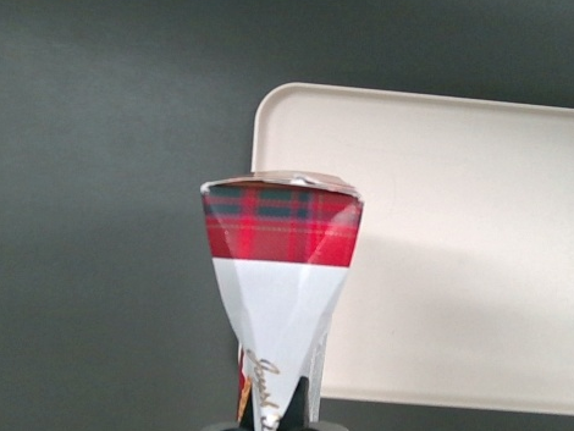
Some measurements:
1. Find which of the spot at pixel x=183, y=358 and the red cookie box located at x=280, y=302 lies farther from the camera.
the spot at pixel x=183, y=358
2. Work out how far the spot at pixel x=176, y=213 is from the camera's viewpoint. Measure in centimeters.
41.6 cm
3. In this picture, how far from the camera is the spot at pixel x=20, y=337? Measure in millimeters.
426 mm
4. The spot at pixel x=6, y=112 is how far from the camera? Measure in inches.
16.4 in
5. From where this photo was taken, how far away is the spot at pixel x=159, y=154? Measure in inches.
16.3 in
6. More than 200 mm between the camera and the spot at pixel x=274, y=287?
no
